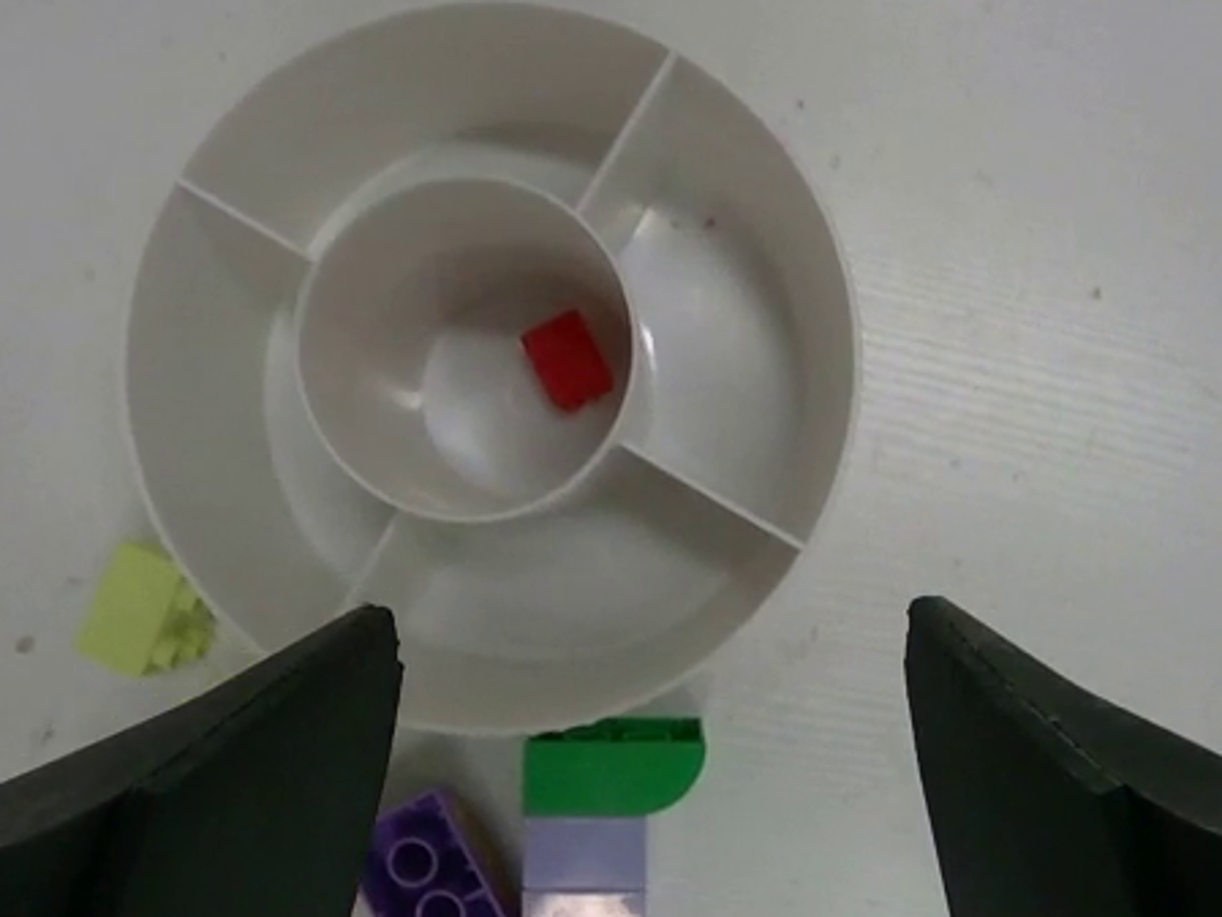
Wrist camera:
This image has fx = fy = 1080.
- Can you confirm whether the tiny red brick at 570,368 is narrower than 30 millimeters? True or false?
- True
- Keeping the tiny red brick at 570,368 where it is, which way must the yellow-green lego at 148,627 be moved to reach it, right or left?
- Right
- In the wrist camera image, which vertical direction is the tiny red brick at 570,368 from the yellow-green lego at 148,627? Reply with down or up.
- Up
